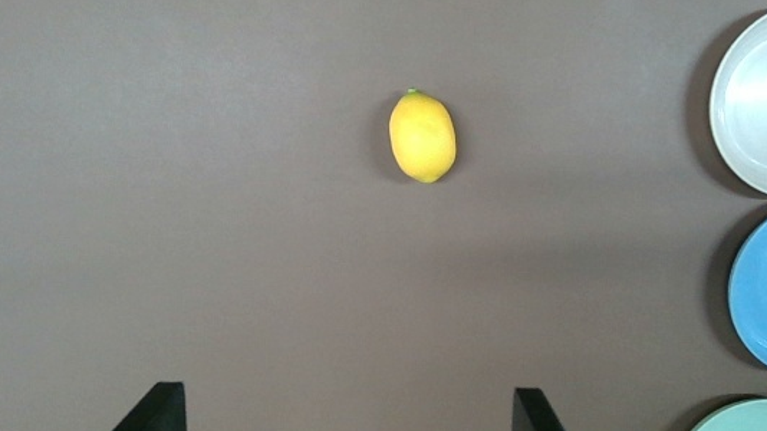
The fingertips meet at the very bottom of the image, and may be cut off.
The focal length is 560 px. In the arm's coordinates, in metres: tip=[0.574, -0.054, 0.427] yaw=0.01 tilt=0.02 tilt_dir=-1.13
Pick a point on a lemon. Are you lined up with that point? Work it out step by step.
Lemon: pixel (424, 141)
Where the gripper would land: (373, 221)
Offset right in the image ≈ 0.051 m
Offset up in the image ≈ 0.082 m
Image right, in the arm's axes = (cos(yaw), sin(yaw)) = (cos(0.01), sin(0.01)) = (1.000, 0.010)
Image up, in the arm's axes = (-sin(yaw), cos(yaw)) = (-0.010, 1.000)
Move = offset right · image right + offset up · image up = 0.051 · (1.000, 0.010) + 0.082 · (-0.010, 1.000) = (0.050, 0.083) m
Goal = tip + move = (0.574, -0.054) + (0.050, 0.083) = (0.624, 0.029) m
Length of the move = √(0.050² + 0.083²) = 0.097 m
Lined up (within 0.02 m)? 0.097 ≥ 0.02, so no
